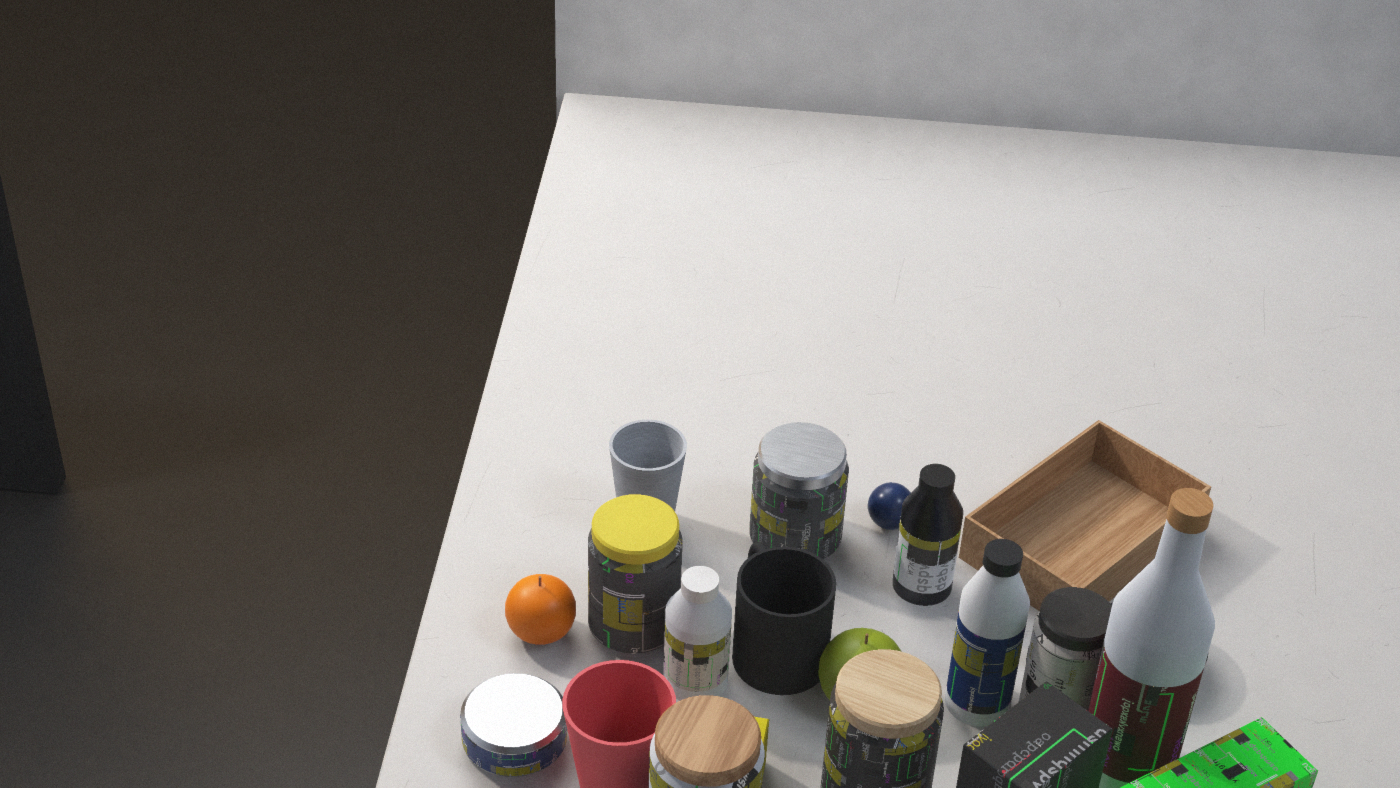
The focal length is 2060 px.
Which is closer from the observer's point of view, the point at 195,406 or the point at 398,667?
the point at 398,667

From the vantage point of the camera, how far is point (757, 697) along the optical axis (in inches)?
67.16

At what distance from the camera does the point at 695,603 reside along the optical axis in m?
1.643

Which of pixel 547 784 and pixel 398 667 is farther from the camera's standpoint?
pixel 398 667

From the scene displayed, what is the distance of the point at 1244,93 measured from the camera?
7.698ft

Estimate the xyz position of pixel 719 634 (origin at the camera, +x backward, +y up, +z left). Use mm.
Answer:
(-1654, -193, -16)

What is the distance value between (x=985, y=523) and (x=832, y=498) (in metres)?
0.154

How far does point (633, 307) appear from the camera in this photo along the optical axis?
2.111m

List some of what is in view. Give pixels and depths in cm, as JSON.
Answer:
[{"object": "jar", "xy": [799, 489], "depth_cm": 176.8}, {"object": "ball", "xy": [887, 504], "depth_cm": 184.0}]

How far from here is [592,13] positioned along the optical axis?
2.358 metres

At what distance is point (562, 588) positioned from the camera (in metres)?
1.725

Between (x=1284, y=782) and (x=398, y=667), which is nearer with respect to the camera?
(x=1284, y=782)

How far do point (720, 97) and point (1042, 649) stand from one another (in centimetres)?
100.4

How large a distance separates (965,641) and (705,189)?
79.4 cm

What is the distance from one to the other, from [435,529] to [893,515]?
3.778ft

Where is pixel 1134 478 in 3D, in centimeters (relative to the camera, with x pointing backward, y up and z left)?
(-191.4, -7.8, -40.3)

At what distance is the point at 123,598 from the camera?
2.733 meters

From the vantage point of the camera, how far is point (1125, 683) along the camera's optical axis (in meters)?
1.539
